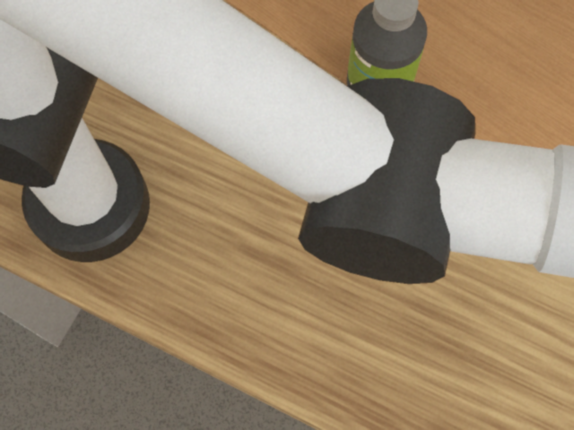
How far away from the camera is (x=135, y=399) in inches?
57.38

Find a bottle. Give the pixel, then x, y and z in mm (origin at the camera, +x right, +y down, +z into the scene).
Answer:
[387,41], at (70, -122, 548)

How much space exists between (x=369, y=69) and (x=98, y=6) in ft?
1.066

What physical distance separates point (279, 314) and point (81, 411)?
3.279ft

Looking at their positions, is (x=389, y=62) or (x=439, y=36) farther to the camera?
(x=439, y=36)

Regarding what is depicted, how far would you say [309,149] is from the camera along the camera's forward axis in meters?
0.320

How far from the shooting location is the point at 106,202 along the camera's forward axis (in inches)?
21.79

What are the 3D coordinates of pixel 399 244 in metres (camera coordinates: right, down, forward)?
(0.047, 0.012, 0.327)

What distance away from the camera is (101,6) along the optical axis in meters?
0.278

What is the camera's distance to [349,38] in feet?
2.135

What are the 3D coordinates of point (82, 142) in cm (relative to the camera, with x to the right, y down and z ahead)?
(-12.5, -4.4, 47.6)

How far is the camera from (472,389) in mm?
554

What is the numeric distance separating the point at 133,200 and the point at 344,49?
8.65 inches

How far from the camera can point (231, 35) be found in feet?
0.987

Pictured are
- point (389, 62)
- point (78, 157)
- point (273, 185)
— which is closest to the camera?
point (78, 157)

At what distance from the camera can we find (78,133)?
0.468 metres

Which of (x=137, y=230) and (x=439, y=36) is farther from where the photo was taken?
(x=439, y=36)

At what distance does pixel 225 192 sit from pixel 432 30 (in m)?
0.223
